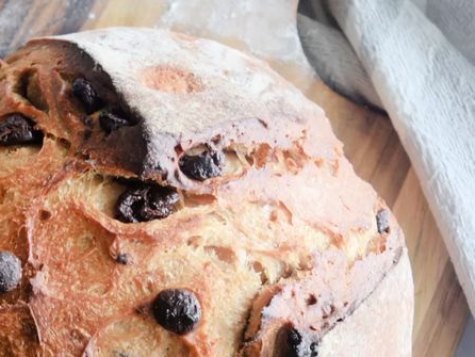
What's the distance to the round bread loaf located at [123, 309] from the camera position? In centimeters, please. About 41.1 cm.
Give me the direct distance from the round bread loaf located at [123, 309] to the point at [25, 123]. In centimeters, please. 7.9 cm or so.
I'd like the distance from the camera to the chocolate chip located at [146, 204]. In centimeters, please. Its depth is about 41.9 cm.
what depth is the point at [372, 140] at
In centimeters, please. 55.4 cm.
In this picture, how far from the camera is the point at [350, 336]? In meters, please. Its depth is about 0.430 m.
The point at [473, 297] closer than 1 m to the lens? yes
